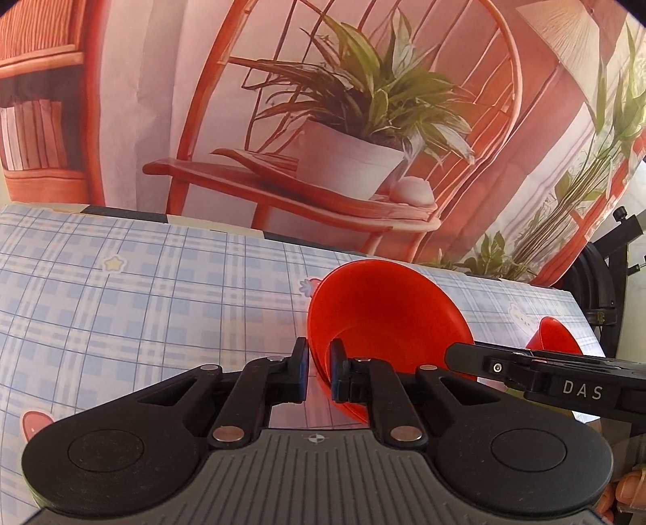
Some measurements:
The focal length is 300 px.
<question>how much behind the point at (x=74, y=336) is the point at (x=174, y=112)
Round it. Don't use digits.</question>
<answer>Five inches.</answer>
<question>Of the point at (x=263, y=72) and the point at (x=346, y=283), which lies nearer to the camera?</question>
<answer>The point at (x=346, y=283).</answer>
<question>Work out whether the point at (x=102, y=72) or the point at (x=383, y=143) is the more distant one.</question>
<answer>The point at (x=383, y=143).</answer>
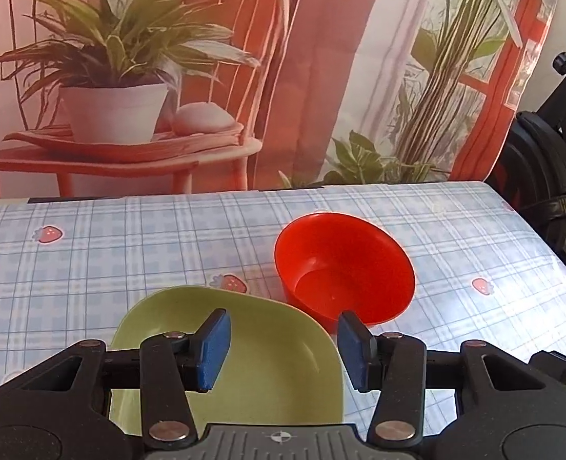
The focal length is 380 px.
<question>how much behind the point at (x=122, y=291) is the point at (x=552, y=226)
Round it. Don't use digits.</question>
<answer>Fifteen inches.</answer>
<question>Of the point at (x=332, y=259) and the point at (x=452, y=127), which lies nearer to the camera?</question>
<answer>The point at (x=332, y=259).</answer>
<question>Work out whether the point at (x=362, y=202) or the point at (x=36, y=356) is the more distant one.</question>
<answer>The point at (x=362, y=202).</answer>
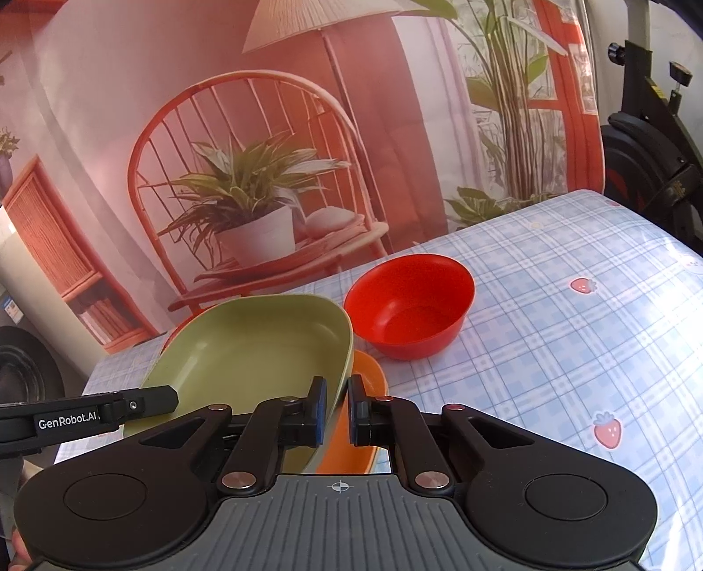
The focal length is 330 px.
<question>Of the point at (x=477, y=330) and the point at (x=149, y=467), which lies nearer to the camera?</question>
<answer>The point at (x=149, y=467).</answer>
